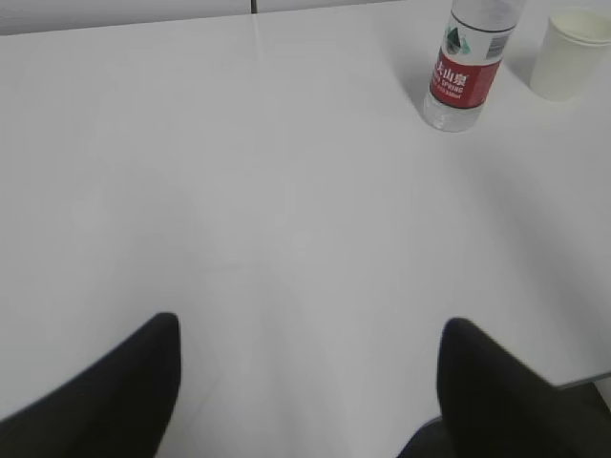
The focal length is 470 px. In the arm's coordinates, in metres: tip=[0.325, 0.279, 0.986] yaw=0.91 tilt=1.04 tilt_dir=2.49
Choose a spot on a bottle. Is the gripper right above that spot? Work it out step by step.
Bottle: pixel (480, 28)
Going straight down, the gripper lands: below the image
Error right in the image ≈ 0.138 m
Error up in the image ≈ 0.310 m
Image right, in the arm's axes = (cos(yaw), sin(yaw)) = (cos(0.91), sin(0.91)) = (0.614, 0.790)
Image up, in the arm's axes = (-sin(yaw), cos(yaw)) = (-0.790, 0.614)
Move = error right · image right + error up · image up = 0.138 · (0.614, 0.790) + 0.310 · (-0.790, 0.614) = (-0.160, 0.299) m
Target = tip + move = (0.325, 0.279) + (-0.160, 0.299) = (0.165, 0.578) m
Length of the move = √((-0.160)² + 0.299²) = 0.339 m
Lined up (within 0.02 m)? 0.339 ≥ 0.02, so no
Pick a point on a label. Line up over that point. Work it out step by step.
Label: pixel (468, 64)
Going straight down, the gripper lands: below the image
Error right in the image ≈ 0.136 m
Error up in the image ≈ 0.307 m
Image right, in the arm's axes = (cos(yaw), sin(yaw)) = (cos(0.91), sin(0.91)) = (0.614, 0.790)
Image up, in the arm's axes = (-sin(yaw), cos(yaw)) = (-0.790, 0.614)
Move = error right · image right + error up · image up = 0.136 · (0.614, 0.790) + 0.307 · (-0.790, 0.614) = (-0.159, 0.296) m
Target = tip + move = (0.325, 0.279) + (-0.159, 0.296) = (0.166, 0.575) m
Length of the move = √((-0.159)² + 0.296²) = 0.336 m
Lined up before moving (within 0.02 m)? 0.336 ≥ 0.02, so no
